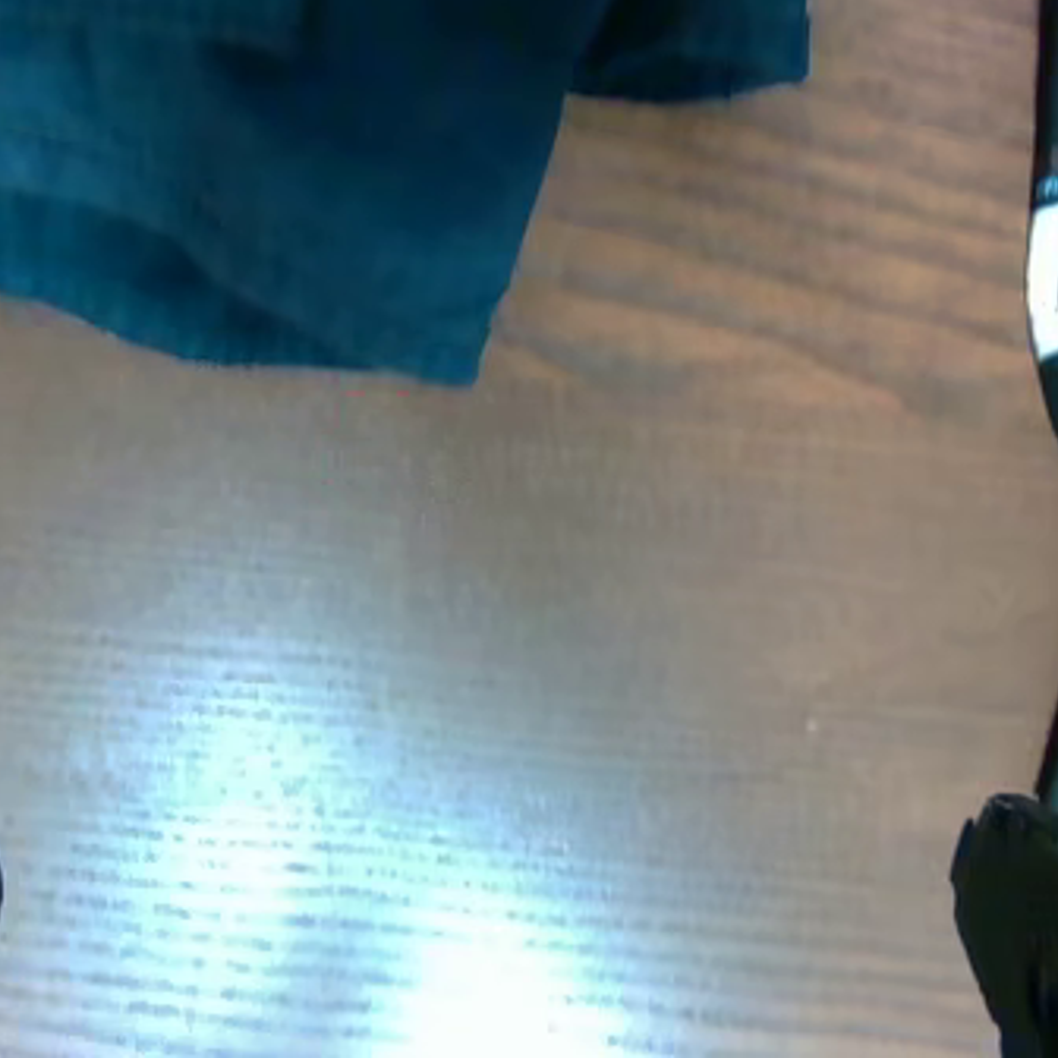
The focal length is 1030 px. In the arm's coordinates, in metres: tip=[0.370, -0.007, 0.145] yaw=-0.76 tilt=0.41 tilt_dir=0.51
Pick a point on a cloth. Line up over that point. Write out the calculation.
Cloth: at (181, 127)
Going straight down, the gripper lands at: (395, 590)
Error right in the picture ≈ -0.046 m
Error up in the picture ≈ 0.100 m
Picture right, in the arm's axes = (cos(yaw), sin(yaw)) = (cos(-0.76), sin(-0.76)) = (0.725, -0.689)
Picture up, in the arm's axes = (-sin(yaw), cos(yaw)) = (0.689, 0.725)
Move = error right × picture right + error up × picture up = -0.046 × (0.725, -0.689) + 0.100 × (0.689, 0.725) = (0.036, 0.104) m
New position = tip + move = (0.370, -0.007) + (0.036, 0.104) = (0.406, 0.097) m
Distance to move = √(0.036² + 0.104²) = 0.110 m
Lined up already (within 0.02 m)? 0.110 ≥ 0.02, so no
